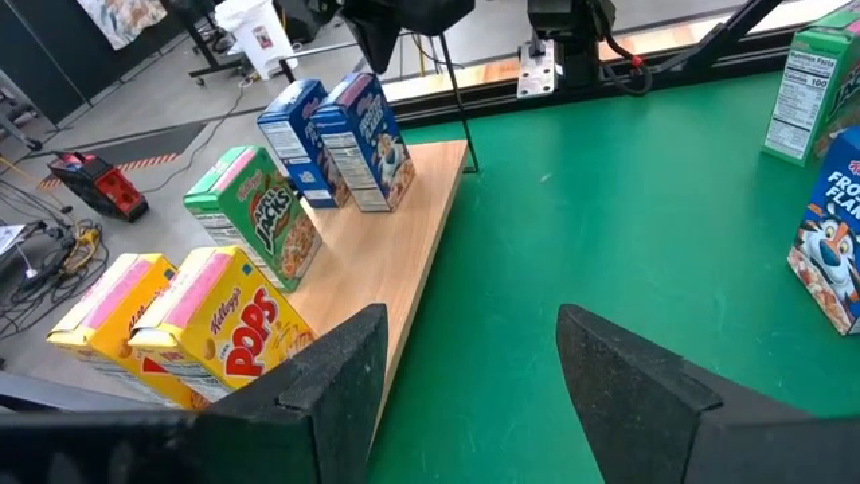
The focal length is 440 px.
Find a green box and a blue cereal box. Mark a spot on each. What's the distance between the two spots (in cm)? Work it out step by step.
Green box: pixel (243, 203), depth ≈ 36.3 cm
Blue cereal box: pixel (354, 116), depth ≈ 39.5 cm
Gap across the image ≈ 11.9 cm
Depth gap = 39.5 − 36.3 = 3.2 cm
Distance = √(gap across the image² + depth gap²) = √(11.9² + 3.2²) = 12.3 cm
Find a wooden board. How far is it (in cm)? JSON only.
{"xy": [371, 262], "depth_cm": 41.7}
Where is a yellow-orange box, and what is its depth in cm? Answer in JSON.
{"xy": [219, 328], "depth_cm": 26.3}
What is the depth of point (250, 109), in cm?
325.9
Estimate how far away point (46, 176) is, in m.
3.391
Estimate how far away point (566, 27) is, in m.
0.519
